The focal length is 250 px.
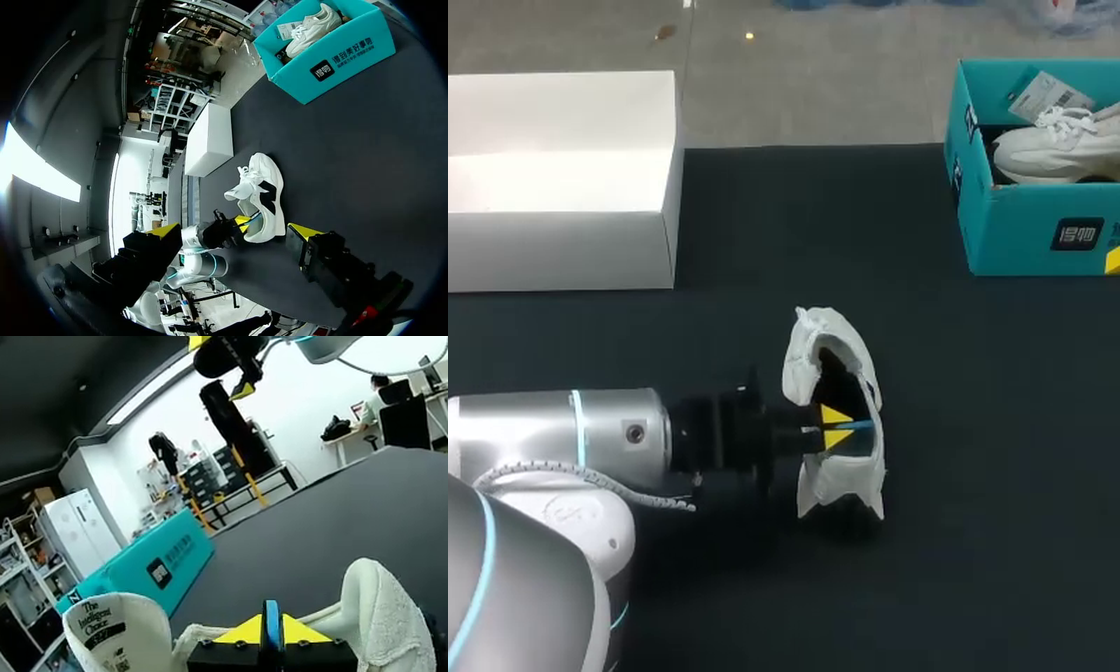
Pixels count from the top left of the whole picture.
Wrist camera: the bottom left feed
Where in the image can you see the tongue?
(108, 636)

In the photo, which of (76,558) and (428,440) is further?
(76,558)

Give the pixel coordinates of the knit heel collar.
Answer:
(388,635)

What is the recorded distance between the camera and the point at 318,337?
0.40 meters

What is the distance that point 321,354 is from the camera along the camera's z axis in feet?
1.42

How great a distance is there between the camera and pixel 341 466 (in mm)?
2644

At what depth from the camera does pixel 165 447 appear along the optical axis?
2.72 metres

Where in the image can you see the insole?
(272, 626)

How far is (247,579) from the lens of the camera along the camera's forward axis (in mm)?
434

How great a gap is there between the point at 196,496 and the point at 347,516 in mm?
2627

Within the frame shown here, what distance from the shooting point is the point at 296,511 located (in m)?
0.66

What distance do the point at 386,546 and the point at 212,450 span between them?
3086 millimetres

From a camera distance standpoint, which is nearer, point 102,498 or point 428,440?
point 428,440

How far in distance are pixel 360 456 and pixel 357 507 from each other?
99.65 inches

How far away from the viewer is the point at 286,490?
313.0 centimetres

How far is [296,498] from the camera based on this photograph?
805 mm

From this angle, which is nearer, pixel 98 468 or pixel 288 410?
pixel 288 410

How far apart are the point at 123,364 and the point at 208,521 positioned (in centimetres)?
255.3

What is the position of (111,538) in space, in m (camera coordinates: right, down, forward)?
(-1.579, 0.437, 3.189)

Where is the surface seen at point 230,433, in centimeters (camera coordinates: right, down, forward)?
(4.6, -66.9, 230.3)
